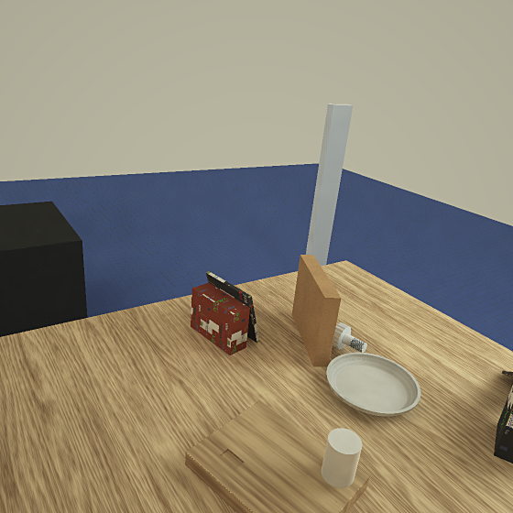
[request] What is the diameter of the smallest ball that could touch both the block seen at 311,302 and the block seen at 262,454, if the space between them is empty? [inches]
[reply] 6.1 in
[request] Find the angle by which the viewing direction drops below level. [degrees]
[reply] 24 deg
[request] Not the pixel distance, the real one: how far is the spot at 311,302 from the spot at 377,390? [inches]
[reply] 7.3 in
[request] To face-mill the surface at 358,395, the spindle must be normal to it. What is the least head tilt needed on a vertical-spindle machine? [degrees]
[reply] 0 deg
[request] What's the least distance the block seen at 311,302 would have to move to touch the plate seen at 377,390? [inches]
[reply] 0.3 in
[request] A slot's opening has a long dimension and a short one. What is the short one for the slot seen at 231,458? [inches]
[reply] 0.6 in
